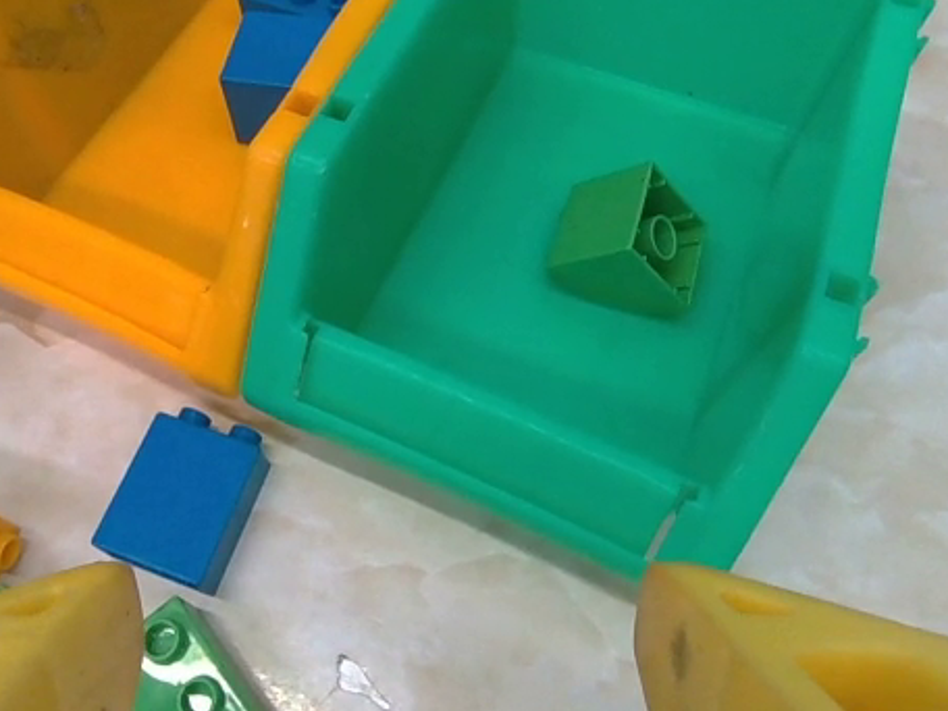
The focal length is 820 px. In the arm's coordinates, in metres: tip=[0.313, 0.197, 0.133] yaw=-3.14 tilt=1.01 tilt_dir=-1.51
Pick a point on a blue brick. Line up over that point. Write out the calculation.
Blue brick: at (183, 504)
Going straight down, the gripper lands at: (428, 707)
Error right in the picture ≈ -0.062 m
Error up in the picture ≈ 0.047 m
Picture right, in the arm's axes = (cos(yaw), sin(yaw)) = (cos(-3.14), sin(-3.14)) = (-1.000, -0.002)
Picture up, in the arm's axes = (-sin(yaw), cos(yaw)) = (0.002, -1.000)
Move = error right × picture right + error up × picture up = -0.062 × (-1.000, -0.002) + 0.047 × (0.002, -1.000) = (0.062, -0.047) m
New position = tip + move = (0.313, 0.197) + (0.062, -0.047) = (0.375, 0.150) m
Length of the move = √(0.062² + (-0.047)²) = 0.078 m
Lined up before the move (within 0.02 m)? 0.078 ≥ 0.02, so no
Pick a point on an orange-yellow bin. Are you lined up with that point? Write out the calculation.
Orange-yellow bin: at (67, 163)
Going straight down, the gripper lands at: (428, 707)
Error right in the picture ≈ -0.120 m
Error up in the picture ≈ 0.168 m
Picture right, in the arm's axes = (cos(yaw), sin(yaw)) = (cos(-3.14), sin(-3.14)) = (-1.000, -0.002)
Picture up, in the arm's axes = (-sin(yaw), cos(yaw)) = (0.002, -1.000)
Move = error right × picture right + error up × picture up = -0.120 × (-1.000, -0.002) + 0.168 × (0.002, -1.000) = (0.120, -0.168) m
New position = tip + move = (0.313, 0.197) + (0.120, -0.168) = (0.433, 0.029) m
Length of the move = √(0.120² + (-0.168)²) = 0.206 m
Lined up (within 0.02 m)? 0.206 ≥ 0.02, so no
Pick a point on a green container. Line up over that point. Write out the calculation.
Green container: at (618, 7)
Going straight down, the gripper lands at: (428, 707)
Error right in the picture ≈ 0.068 m
Error up in the picture ≈ 0.200 m
Picture right, in the arm's axes = (cos(yaw), sin(yaw)) = (cos(-3.14), sin(-3.14)) = (-1.000, -0.002)
Picture up, in the arm's axes = (-sin(yaw), cos(yaw)) = (0.002, -1.000)
Move = error right × picture right + error up × picture up = 0.068 × (-1.000, -0.002) + 0.200 × (0.002, -1.000) = (-0.068, -0.200) m
New position = tip + move = (0.313, 0.197) + (-0.068, -0.200) = (0.245, -0.003) m
Length of the move = √((-0.068)² + (-0.200)²) = 0.211 m
Lined up before the move (within 0.02 m)? 0.211 ≥ 0.02, so no
